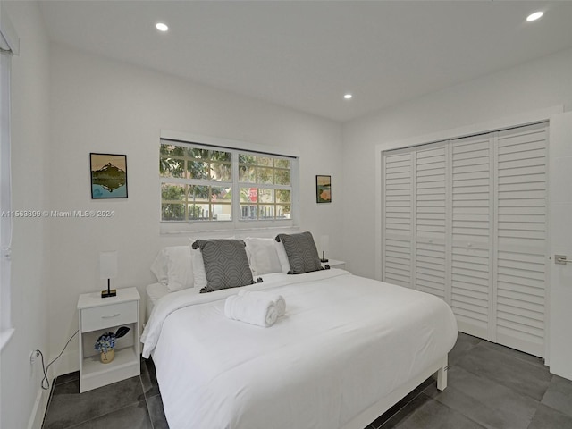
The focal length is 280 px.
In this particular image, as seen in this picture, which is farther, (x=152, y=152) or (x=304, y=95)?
(x=304, y=95)

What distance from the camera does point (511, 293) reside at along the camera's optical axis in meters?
2.84

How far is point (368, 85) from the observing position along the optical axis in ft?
10.4

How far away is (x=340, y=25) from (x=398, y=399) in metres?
2.64

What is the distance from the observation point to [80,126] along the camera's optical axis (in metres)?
2.46

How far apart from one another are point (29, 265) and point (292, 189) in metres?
2.96

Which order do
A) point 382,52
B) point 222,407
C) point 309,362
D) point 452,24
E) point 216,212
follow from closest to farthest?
point 222,407 < point 309,362 < point 452,24 < point 382,52 < point 216,212

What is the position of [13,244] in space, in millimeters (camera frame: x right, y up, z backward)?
(-1324, -146, -1383)

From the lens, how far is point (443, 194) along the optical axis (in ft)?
11.0

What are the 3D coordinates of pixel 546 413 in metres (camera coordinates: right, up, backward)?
(1.78, -1.36, -1.94)

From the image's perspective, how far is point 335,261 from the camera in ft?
13.2

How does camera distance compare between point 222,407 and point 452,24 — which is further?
point 452,24

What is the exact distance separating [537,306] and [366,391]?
2.24 metres

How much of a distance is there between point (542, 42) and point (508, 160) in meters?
1.01

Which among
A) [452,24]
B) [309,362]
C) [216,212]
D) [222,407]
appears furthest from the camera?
[216,212]

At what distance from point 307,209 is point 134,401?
9.32ft

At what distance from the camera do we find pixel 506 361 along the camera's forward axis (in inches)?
102

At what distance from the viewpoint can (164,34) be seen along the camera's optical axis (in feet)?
7.36

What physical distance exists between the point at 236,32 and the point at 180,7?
1.44 ft

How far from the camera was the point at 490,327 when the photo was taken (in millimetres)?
2973

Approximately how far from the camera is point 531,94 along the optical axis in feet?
8.73

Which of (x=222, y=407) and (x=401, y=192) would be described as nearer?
(x=222, y=407)

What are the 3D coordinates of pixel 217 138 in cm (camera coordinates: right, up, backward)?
(-78, 86, -322)
